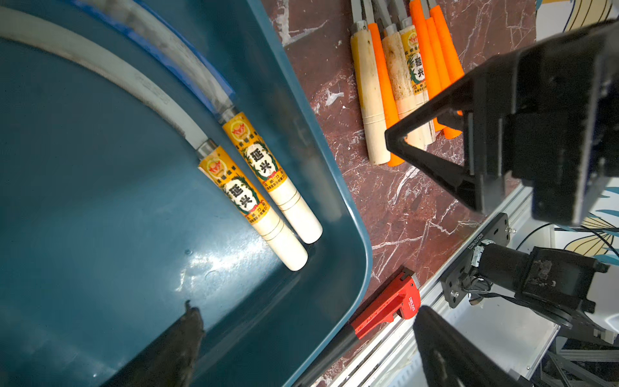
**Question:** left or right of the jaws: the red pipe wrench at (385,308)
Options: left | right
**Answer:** right

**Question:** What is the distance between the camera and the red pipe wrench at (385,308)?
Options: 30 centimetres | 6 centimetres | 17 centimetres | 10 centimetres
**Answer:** 30 centimetres

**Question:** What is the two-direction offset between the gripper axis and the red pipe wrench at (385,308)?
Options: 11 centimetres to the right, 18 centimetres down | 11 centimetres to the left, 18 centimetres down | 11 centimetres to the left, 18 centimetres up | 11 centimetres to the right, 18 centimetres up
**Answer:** 11 centimetres to the right, 18 centimetres down

